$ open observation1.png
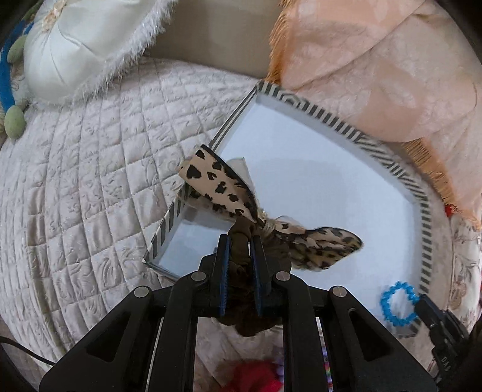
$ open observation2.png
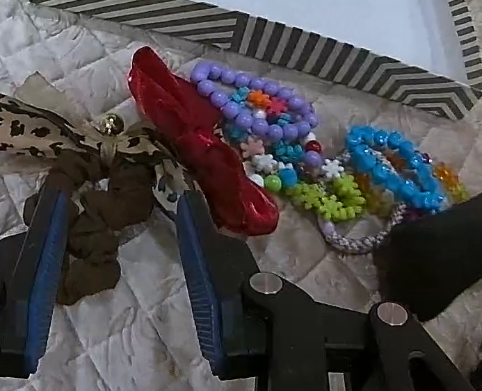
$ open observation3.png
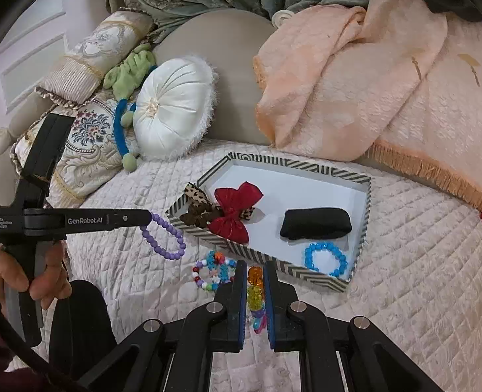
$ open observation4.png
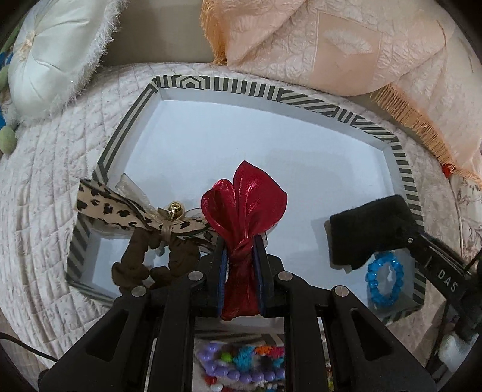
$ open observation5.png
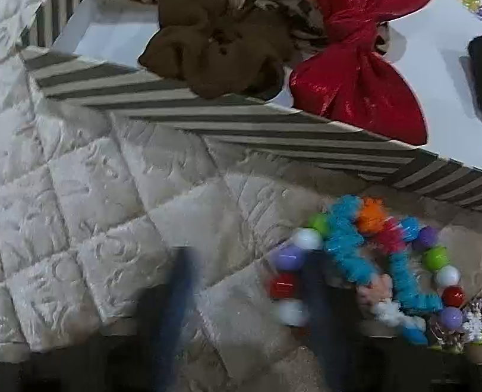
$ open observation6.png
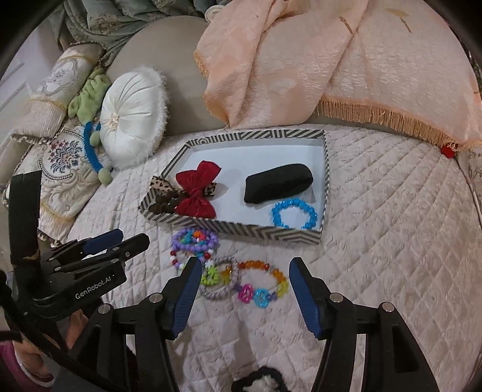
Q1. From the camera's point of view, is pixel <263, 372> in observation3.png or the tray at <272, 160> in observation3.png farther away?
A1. the tray at <272, 160> in observation3.png

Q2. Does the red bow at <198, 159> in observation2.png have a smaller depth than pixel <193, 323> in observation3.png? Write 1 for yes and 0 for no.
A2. 0

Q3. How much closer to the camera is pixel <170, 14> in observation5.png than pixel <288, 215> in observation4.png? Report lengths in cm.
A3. 5 centimetres

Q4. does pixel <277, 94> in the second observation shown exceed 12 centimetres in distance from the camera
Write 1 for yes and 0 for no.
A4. 1

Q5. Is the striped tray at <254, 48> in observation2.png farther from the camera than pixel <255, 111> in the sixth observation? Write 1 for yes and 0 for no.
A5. 0

